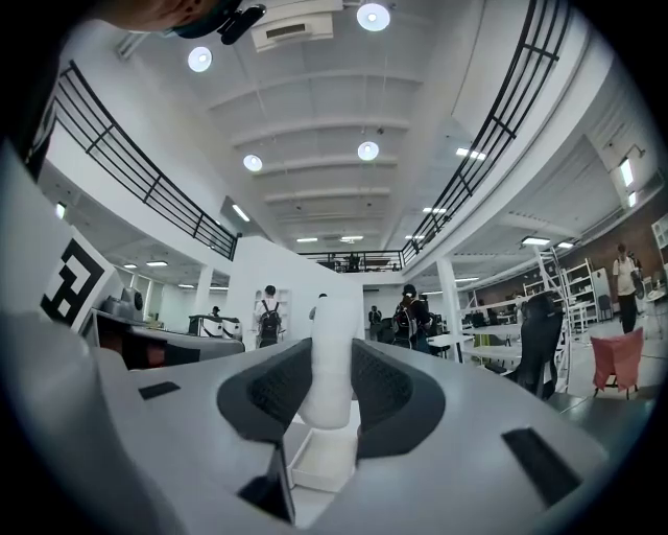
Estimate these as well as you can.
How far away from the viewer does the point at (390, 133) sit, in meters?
Approximately 3.776 meters.
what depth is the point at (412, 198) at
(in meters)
Approximately 4.686 meters.
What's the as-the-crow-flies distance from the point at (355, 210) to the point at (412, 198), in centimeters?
Roughly 276.5 centimeters in a straight line.
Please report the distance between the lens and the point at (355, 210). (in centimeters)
Close to 689.2 centimeters.
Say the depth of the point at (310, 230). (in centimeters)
Somewhere near 826.8 centimeters.
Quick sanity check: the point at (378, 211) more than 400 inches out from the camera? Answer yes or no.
No.
